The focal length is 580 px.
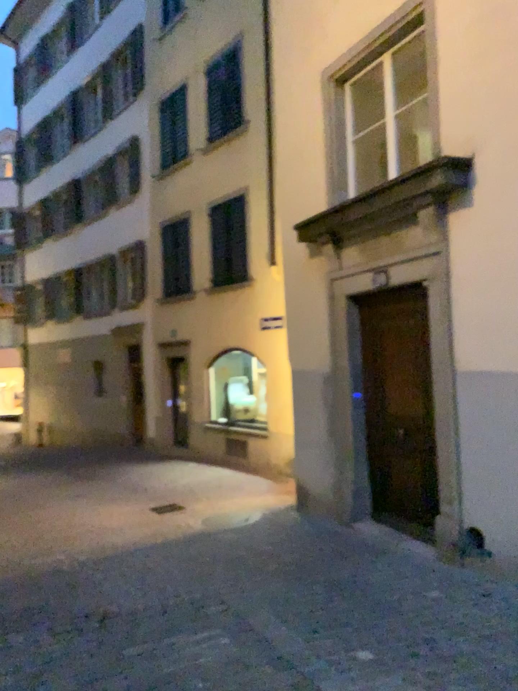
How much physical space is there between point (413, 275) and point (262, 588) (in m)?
2.79

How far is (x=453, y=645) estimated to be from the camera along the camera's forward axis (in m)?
3.15

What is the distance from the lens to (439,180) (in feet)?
14.3

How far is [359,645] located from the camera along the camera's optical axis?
3.21 m

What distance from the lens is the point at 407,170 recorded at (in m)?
4.92

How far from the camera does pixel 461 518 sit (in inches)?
177

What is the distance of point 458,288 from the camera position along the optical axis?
445 centimetres

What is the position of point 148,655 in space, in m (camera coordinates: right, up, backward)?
(-0.62, -1.79, -3.26)

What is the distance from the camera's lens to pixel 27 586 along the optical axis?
4.56 m

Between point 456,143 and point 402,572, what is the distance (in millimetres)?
3295

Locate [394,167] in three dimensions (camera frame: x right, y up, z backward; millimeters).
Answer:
(1169, 1465, -4973)

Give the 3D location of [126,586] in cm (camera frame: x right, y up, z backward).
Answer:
(-100, -190, -443)

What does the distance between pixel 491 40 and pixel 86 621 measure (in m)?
4.87

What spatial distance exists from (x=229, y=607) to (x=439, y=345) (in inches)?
100

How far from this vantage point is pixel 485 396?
4238 millimetres

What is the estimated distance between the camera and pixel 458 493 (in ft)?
14.9
